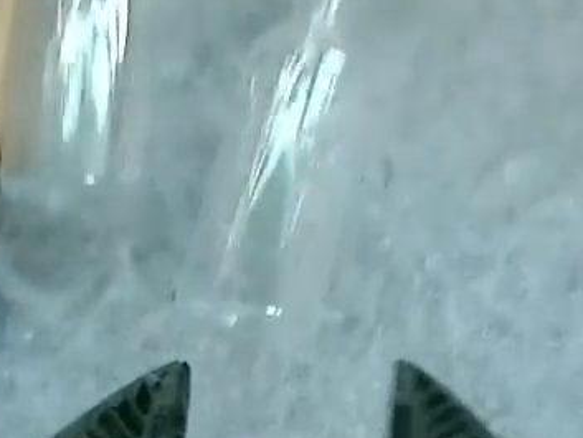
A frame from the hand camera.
The depth of the spot at x=489, y=336 is 249 millimetres.
From the look of it, the spot at x=364, y=50 is 268 millimetres from the camera.
The picture puts the outer bottle at x=281, y=166 at a depth of 249 millimetres.
Comparing the spot at x=86, y=261 and the spot at x=544, y=0, the more distant object is the spot at x=544, y=0.
The distance of the spot at x=113, y=90 from the outer bottle at x=281, y=166 is about 61 millimetres.
